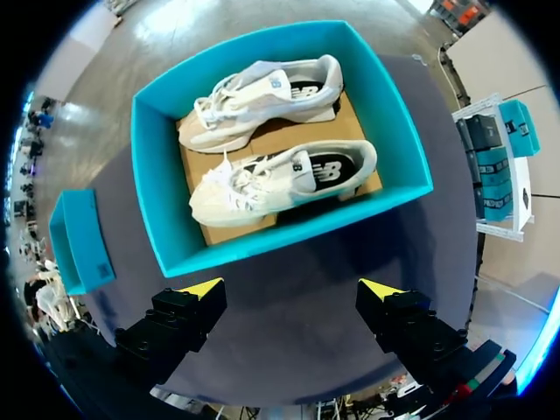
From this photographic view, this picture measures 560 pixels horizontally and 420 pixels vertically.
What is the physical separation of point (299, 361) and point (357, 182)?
0.44 m

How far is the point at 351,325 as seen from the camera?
350 mm

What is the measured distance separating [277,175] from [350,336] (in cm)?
39.3

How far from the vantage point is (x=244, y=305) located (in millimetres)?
346

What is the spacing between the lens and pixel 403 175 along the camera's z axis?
23.6cm

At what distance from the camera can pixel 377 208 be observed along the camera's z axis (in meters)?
0.19

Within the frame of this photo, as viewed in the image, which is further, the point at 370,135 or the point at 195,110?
the point at 370,135

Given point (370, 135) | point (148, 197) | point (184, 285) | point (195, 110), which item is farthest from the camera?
point (184, 285)

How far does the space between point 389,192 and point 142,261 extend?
55.0cm

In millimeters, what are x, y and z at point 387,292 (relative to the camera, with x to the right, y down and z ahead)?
(52, 42, 85)

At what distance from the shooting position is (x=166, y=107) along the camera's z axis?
24.2 cm

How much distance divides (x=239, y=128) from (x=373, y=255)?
33.0 cm

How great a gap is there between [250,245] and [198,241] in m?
0.15

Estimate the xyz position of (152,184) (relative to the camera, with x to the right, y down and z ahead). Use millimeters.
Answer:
(-207, -46, 213)

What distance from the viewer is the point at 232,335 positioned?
1.166 feet

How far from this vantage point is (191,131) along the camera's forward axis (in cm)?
24.1

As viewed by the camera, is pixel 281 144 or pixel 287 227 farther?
pixel 281 144

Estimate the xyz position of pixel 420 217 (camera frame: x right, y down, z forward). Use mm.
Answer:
(272, 5, 324)

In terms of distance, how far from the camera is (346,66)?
9.62 inches

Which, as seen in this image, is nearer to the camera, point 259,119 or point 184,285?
point 259,119

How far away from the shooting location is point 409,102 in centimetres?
30.3

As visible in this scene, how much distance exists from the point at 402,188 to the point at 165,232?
0.35m

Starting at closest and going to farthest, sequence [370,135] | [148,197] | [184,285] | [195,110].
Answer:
[148,197]
[195,110]
[370,135]
[184,285]
